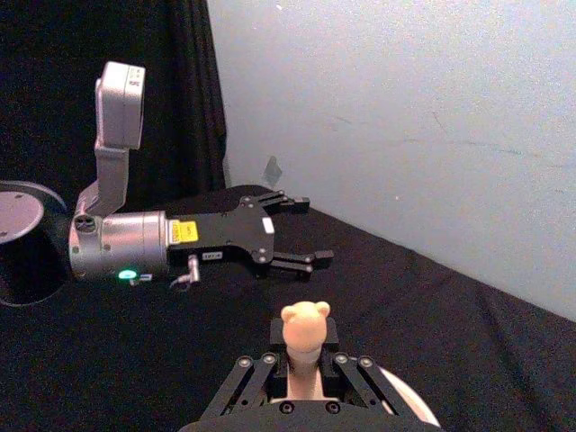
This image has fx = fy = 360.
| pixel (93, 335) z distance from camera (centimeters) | 40 |
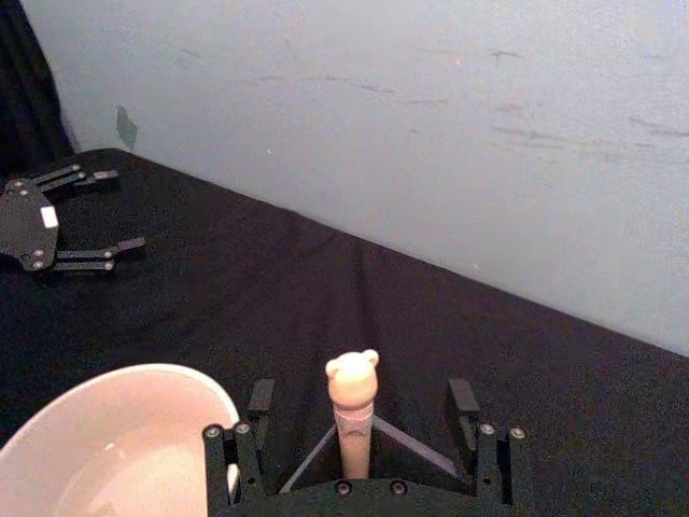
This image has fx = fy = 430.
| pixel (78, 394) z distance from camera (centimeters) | 26 |
